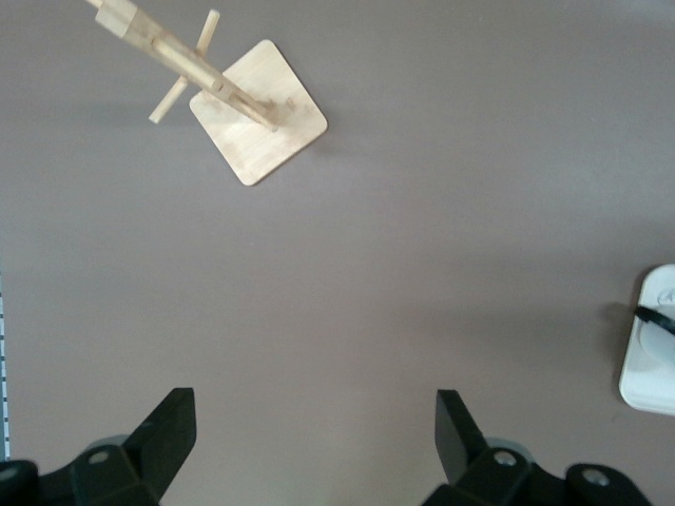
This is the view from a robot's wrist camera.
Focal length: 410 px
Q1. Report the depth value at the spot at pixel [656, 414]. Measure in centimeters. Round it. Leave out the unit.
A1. 62

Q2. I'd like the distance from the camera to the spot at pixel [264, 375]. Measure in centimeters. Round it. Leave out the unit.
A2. 68

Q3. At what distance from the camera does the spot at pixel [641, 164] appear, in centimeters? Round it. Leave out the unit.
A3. 58

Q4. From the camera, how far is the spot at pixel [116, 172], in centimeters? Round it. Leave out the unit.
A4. 67

